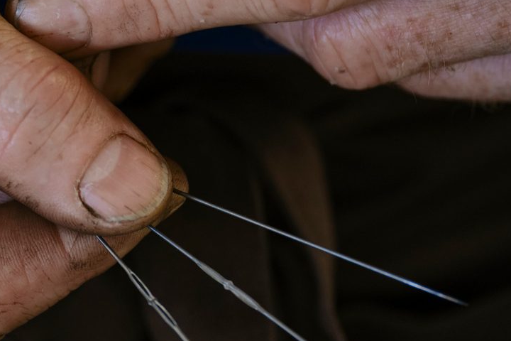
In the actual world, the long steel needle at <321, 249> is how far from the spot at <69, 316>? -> 8.2 centimeters or so.
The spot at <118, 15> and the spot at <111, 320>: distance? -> Approximately 10.5 centimeters.
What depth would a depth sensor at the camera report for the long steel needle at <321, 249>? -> Approximately 22.6 centimeters.
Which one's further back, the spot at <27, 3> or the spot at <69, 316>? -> The spot at <69, 316> is further away.
